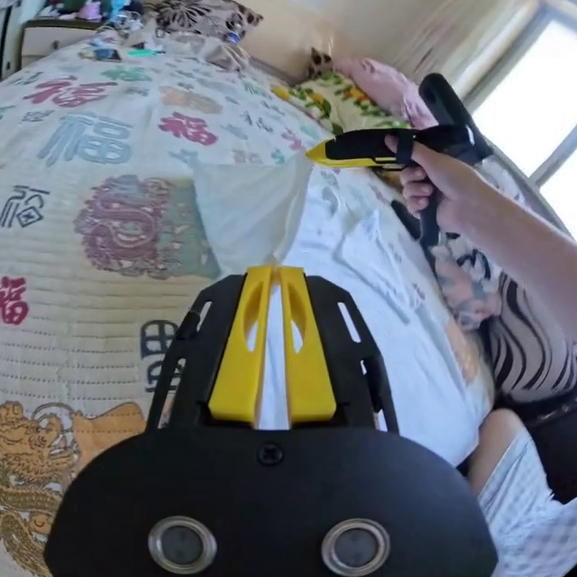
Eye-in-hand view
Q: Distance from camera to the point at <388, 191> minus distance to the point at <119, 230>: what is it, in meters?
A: Taking the point at <119, 230> as the reference, the point at <388, 191> is farther away by 0.70m.
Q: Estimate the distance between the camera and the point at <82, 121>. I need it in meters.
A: The point at <82, 121> appears at a camera distance of 0.26m.
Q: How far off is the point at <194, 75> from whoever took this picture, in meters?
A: The estimated depth of the point at <194, 75> from the camera is 0.64m.
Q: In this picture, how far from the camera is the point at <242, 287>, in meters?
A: Relative to the camera, the point at <242, 287> sits at a depth of 0.11m.
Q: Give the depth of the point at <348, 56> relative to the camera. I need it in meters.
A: From the viewpoint of this photo, the point at <348, 56> is 1.36m away.
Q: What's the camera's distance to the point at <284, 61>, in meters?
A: The camera is separated from the point at <284, 61> by 1.30m.
